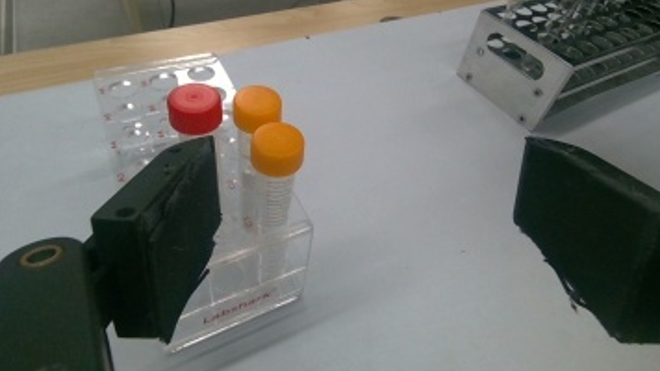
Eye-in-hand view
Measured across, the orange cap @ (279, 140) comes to 20 mm.
